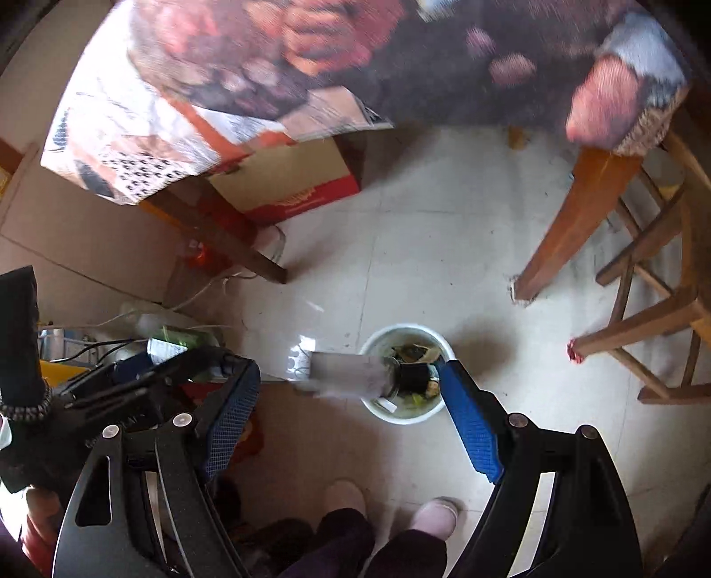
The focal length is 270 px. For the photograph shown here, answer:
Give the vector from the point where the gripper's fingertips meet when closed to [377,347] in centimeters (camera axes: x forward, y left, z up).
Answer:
(38.8, -5.7, -6.6)

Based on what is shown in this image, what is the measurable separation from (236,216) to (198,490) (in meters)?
0.90

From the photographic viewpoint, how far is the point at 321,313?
0.73 metres

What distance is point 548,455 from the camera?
54 mm

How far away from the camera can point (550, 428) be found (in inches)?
17.77

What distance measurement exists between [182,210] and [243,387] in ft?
1.64

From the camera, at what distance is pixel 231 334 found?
81.3 cm

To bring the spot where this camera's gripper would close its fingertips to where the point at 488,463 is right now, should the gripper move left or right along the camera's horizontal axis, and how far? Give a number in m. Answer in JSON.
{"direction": "right", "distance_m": 0.042}

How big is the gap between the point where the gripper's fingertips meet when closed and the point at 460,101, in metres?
0.18

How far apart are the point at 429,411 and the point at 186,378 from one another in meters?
0.39

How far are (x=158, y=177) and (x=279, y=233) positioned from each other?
1.958ft

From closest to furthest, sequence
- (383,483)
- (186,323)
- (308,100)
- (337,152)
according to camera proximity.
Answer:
(308,100)
(383,483)
(337,152)
(186,323)

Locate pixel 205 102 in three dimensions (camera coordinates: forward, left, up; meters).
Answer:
(0.157, 0.113, 0.153)

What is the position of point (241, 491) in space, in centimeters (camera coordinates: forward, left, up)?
(64.7, 33.5, -62.0)

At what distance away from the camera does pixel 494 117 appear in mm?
136

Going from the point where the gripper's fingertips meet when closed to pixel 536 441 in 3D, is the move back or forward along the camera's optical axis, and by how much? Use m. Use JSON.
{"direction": "back", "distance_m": 0.071}

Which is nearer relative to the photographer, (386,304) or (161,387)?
(161,387)

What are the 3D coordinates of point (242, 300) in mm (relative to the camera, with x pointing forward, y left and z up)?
(834, 337, -21)

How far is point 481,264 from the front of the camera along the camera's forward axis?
2.042 ft

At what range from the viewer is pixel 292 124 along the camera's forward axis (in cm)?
18.2

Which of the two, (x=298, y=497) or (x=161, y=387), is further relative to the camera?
(x=298, y=497)

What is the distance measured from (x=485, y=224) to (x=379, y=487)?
72.4 centimetres

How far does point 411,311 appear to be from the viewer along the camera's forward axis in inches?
25.64

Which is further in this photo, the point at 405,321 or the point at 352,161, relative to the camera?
the point at 352,161

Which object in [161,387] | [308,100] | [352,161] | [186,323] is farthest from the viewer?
[352,161]

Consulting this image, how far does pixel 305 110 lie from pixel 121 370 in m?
0.24

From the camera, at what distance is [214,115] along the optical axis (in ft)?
0.56
